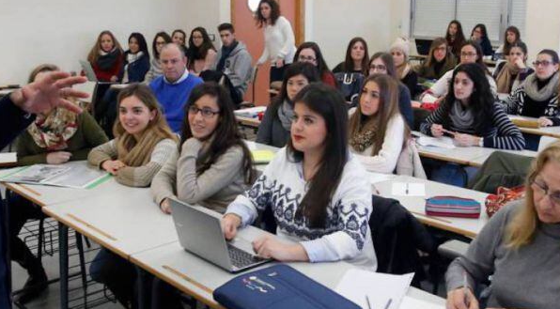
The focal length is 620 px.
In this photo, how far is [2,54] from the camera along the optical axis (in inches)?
269

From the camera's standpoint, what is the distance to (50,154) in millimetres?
3693

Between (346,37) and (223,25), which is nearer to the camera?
(223,25)

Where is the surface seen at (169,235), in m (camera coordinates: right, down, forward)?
(-0.46, 0.34, 2.60)

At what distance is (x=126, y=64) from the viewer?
7581 millimetres

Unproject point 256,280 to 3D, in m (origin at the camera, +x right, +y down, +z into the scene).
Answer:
(-0.07, 0.39, 1.97)

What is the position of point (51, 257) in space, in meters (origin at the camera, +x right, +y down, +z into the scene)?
(-1.55, 0.70, 4.19)

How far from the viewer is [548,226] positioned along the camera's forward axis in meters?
1.95

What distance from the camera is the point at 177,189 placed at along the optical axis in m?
2.96

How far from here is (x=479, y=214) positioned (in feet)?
9.55

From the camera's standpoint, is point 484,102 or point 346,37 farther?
point 346,37

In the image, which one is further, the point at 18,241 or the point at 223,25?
the point at 223,25

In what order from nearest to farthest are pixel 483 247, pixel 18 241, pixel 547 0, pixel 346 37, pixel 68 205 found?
1. pixel 483 247
2. pixel 68 205
3. pixel 18 241
4. pixel 547 0
5. pixel 346 37

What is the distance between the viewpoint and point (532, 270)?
1976 mm

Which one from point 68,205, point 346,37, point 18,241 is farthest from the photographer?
point 346,37

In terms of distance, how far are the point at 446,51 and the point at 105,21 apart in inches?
167

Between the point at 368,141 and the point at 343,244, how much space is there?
5.38 feet

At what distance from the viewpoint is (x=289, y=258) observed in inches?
87.6

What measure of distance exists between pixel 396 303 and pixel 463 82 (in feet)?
9.07

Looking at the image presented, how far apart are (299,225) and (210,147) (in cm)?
71

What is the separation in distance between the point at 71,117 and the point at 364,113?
181 centimetres

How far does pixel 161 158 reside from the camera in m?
3.34

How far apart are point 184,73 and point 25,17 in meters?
3.10
